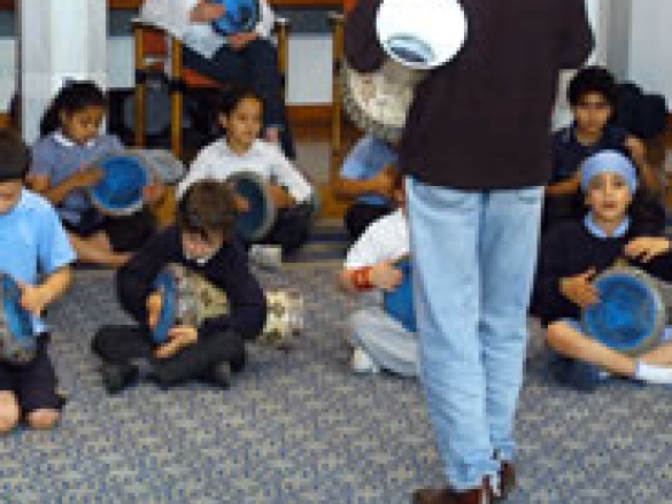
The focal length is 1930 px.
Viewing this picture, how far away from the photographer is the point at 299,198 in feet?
24.3

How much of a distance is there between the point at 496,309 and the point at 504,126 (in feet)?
1.54

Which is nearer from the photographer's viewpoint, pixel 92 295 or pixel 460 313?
pixel 460 313

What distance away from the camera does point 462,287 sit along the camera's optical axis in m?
4.46

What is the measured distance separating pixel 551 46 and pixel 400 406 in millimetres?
1554

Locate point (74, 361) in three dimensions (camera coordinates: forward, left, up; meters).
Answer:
(6.09, 0.83, -0.35)

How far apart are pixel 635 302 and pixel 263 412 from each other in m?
1.19

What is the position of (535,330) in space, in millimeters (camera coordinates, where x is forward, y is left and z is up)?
(6523, -668, -262)

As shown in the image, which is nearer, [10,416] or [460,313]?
[460,313]

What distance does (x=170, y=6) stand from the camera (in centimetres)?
907

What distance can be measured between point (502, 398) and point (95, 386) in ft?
5.24

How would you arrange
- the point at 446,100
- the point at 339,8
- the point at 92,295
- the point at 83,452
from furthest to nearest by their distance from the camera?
the point at 339,8, the point at 92,295, the point at 83,452, the point at 446,100

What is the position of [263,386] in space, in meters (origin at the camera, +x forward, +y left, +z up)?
(5.85, 0.22, -0.41)

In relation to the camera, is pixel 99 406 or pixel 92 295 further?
pixel 92 295

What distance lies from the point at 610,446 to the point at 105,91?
381 centimetres

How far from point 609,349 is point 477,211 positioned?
1524 mm

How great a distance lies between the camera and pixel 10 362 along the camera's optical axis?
17.5 ft

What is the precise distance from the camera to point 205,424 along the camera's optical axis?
5.44m

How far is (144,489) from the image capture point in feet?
15.9

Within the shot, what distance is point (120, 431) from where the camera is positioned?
5.36 m

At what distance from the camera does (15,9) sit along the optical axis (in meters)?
9.09

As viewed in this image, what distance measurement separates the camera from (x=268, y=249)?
7409 millimetres

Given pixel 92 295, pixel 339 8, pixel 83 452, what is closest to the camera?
pixel 83 452
